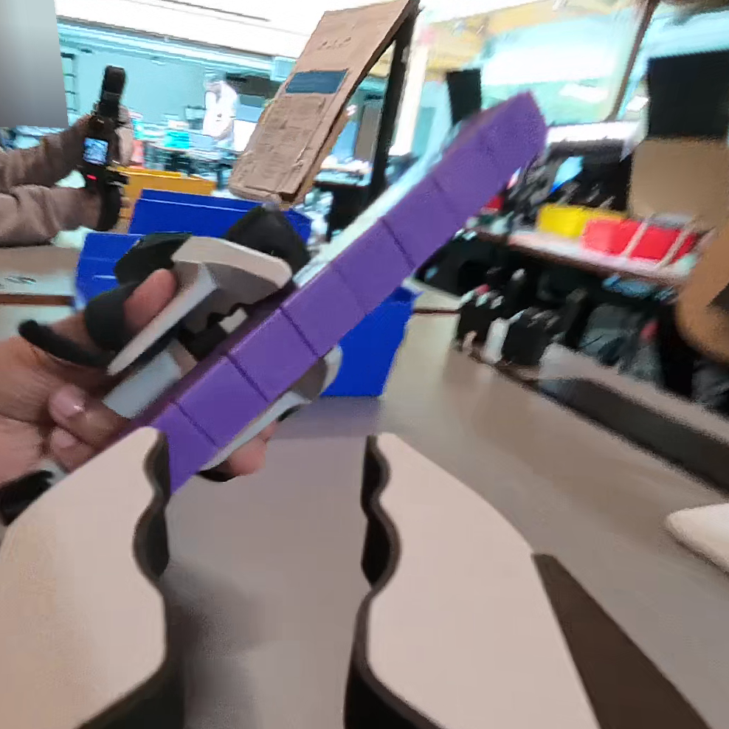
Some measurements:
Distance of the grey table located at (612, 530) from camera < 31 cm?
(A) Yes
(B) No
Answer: B
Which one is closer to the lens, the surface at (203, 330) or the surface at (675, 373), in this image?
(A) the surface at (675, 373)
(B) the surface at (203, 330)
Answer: B
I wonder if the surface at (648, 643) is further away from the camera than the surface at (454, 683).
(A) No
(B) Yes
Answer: B
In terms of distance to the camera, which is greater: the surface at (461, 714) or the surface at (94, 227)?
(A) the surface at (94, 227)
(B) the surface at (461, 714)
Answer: A
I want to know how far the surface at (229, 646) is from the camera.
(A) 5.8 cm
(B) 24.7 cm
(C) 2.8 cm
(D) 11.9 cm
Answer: B
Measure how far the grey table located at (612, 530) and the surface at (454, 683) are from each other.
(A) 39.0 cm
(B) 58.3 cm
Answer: A
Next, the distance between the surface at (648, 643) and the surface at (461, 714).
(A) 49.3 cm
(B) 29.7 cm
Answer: B
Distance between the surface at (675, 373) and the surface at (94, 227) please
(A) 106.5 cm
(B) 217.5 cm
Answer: B
